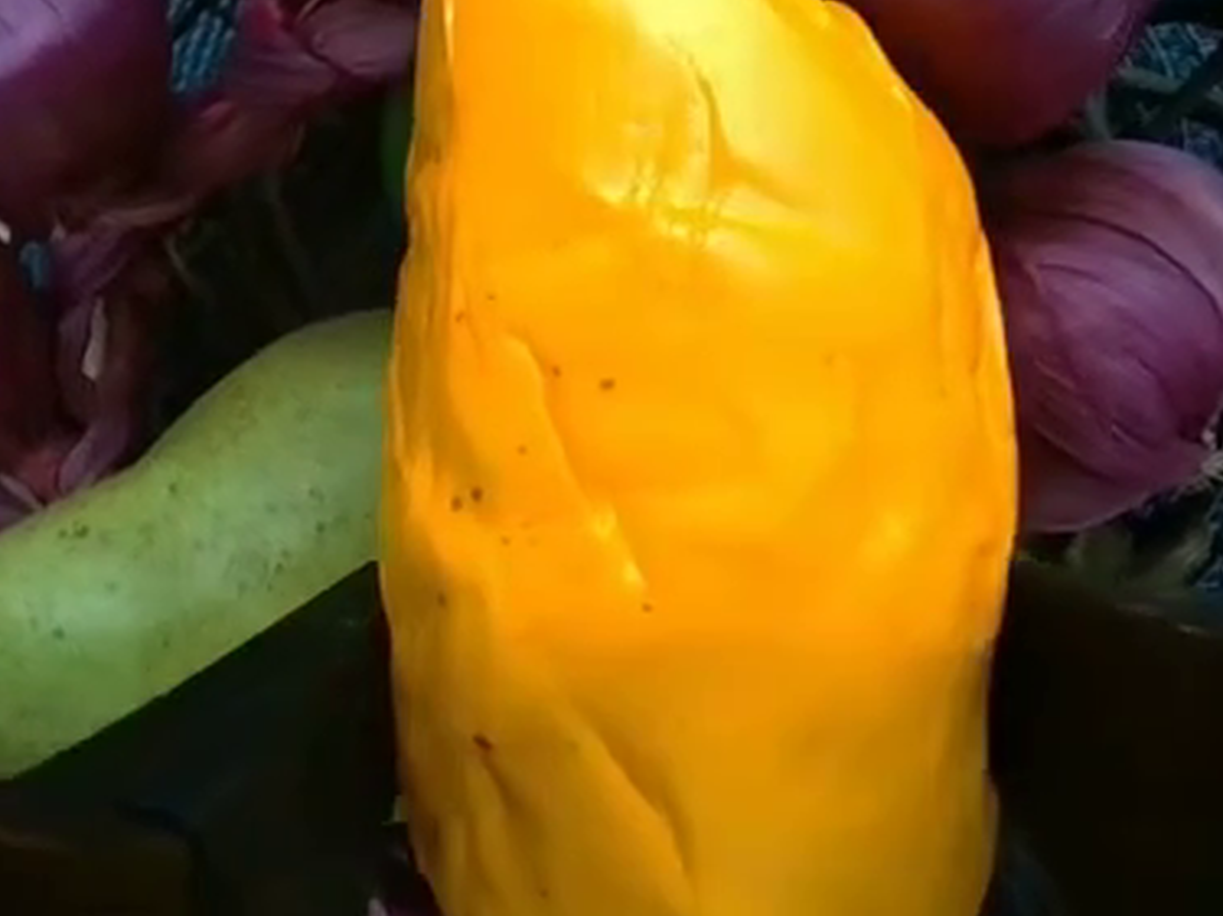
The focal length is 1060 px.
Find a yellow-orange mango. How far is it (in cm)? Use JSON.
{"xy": [699, 418], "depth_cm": 7.7}
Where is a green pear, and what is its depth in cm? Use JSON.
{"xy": [141, 581], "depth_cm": 11.4}
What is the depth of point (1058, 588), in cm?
8.8
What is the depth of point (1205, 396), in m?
0.12
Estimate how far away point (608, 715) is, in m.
0.08
